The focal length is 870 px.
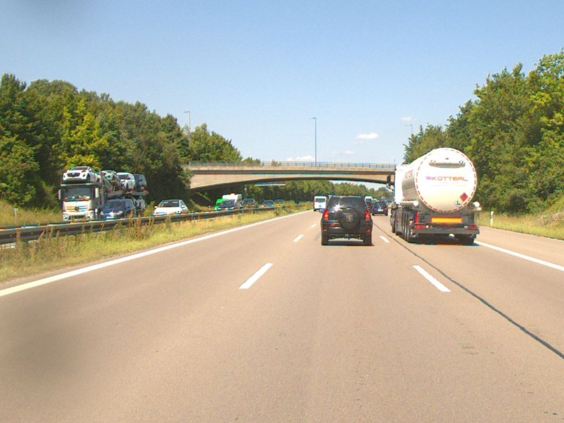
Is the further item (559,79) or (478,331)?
(559,79)

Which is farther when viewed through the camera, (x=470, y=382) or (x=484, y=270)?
(x=484, y=270)

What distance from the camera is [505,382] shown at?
7392 mm

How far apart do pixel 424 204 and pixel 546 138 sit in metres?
36.8

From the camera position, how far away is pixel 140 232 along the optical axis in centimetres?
3048

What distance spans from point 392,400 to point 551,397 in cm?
128

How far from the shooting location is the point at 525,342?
9.45m

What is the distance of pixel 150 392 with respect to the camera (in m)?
7.01

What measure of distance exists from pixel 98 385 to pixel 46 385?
40 centimetres

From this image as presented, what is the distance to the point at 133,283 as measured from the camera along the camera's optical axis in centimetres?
1593

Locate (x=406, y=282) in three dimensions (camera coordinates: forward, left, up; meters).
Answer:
(16.53, -2.38, -1.29)

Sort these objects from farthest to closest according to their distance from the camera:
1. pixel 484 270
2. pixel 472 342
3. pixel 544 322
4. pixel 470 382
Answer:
pixel 484 270, pixel 544 322, pixel 472 342, pixel 470 382

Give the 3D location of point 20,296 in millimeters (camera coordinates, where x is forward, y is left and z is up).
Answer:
(13851, 4000, -1239)

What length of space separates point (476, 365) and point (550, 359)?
2.87ft

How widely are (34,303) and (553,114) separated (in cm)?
5888

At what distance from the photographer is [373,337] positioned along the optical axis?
9.77m

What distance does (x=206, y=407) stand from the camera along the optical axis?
6528 mm

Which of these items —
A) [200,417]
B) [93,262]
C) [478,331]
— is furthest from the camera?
[93,262]

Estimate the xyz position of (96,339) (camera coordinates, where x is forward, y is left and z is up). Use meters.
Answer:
(9.57, 1.97, -1.30)

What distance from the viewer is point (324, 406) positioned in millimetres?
6590

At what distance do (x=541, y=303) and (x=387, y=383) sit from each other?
6727mm

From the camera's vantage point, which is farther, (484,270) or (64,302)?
(484,270)

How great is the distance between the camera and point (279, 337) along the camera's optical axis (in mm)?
9786
